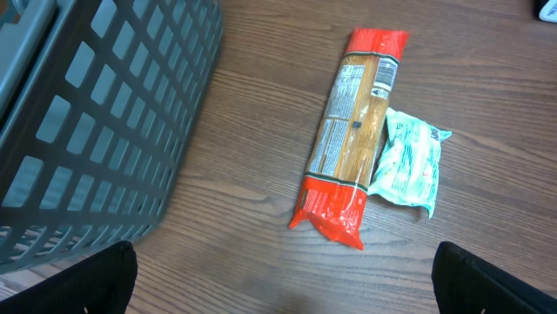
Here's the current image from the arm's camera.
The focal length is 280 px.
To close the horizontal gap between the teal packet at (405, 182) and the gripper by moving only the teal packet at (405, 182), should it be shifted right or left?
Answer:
Left.
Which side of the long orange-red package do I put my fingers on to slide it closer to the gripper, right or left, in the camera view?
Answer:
Right.
